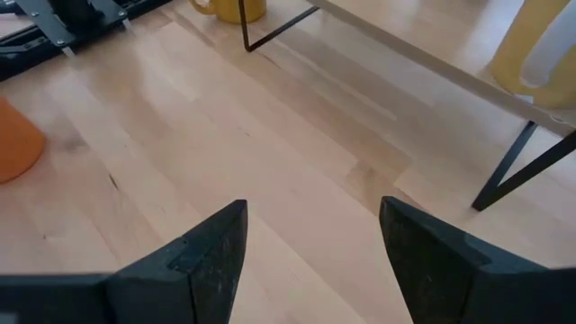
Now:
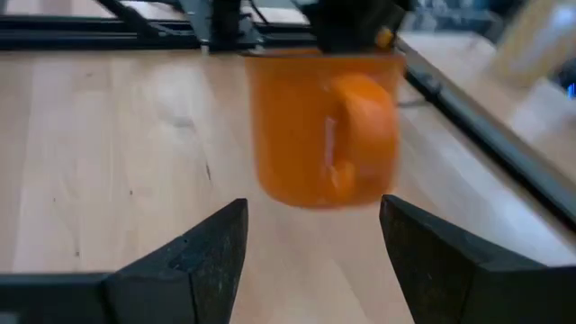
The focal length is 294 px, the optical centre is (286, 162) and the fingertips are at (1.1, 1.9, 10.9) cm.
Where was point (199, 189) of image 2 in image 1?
[111, 205]
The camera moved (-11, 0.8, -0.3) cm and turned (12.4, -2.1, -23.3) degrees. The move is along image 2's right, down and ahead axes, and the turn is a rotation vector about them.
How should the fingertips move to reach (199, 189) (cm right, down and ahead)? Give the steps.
Match in image 1: (111, 205)
Lens distortion: small
Corrected for the turn = (111, 205) rotated by (-12.4, 2.1, 23.3) degrees = (105, 196)
Parallax in x = 105 - 199 = -94 px
Pixels from centre = 105 - 286 = -181 px
Depth = (focal length × move right - pixels from centre × move ahead) / parallax = (294 × (-11) - (-181) × (-0.3)) / (-94) = (-3234 - 54.3) / (-94) = -3288.3 / (-94) = 35.0 cm
Right of the camera = (x - centre x) × depth / focal length = (199 - 286) × 35.0 / 294 = -10.4 cm
Down from the camera = (y - centre y) × depth / focal length = (189 - 162) × 35.0 / 294 = 3.2 cm
From the fingertips = (right, down, depth) - fingertips = (-10.4, 3.2, 35.0) - (1.1, 1.9, 10.9) = (-11.5, 1.3, 24.1) cm
Would the fingertips close on that exact spot? no
